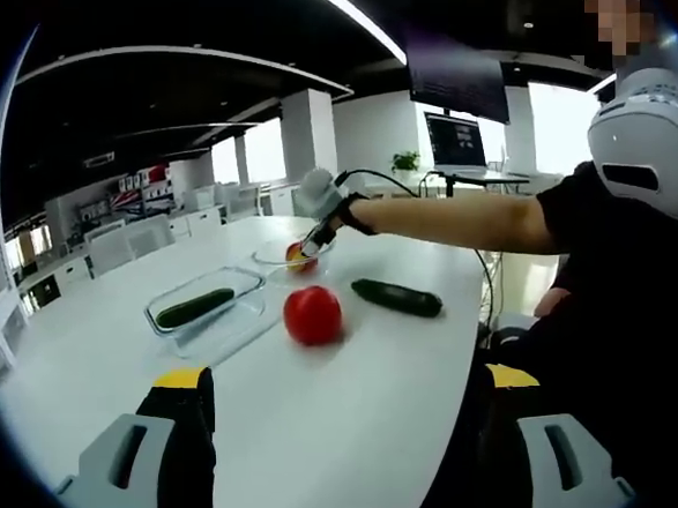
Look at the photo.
### How far is the spot at (202, 208) from me, looking through this camera? Use centimeters. A rough figure will do.
233

### The spot at (292, 71) and the spot at (278, 199): distance? Use centimeters. A rough figure will do.
203

### Estimate how far the spot at (202, 208) lies from the spot at (508, 299) in the physical scene. Use centimeters. A rough figure will do.
300

### Could you figure out which of the spot at (278, 199) and the spot at (259, 105) is farther away?
spot at (259, 105)

